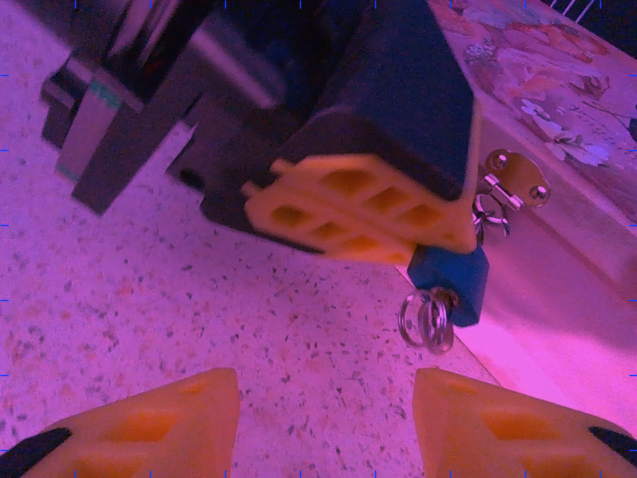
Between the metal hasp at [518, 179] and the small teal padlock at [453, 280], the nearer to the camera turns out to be the small teal padlock.
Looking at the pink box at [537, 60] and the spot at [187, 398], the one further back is the pink box at [537, 60].
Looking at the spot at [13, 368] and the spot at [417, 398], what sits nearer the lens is the spot at [417, 398].
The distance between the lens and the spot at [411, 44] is 0.077 m.
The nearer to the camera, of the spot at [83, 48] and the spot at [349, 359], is the spot at [83, 48].
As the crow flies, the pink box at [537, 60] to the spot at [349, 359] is 0.157 m.
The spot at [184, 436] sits 0.063 m from the camera.
